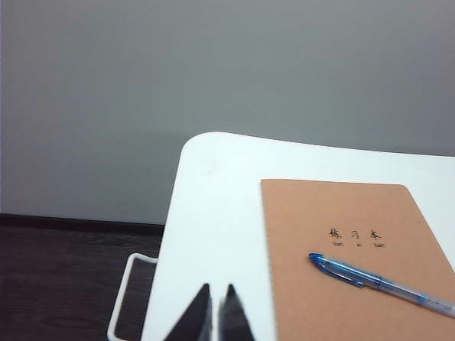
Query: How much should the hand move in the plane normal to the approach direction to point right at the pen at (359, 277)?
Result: 4.2 inches right, 6.6 inches down
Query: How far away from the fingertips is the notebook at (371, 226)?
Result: 12.3 inches
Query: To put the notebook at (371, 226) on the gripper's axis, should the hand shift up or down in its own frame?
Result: down
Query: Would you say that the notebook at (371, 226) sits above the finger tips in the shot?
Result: yes
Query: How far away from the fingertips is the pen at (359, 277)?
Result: 10.0 inches
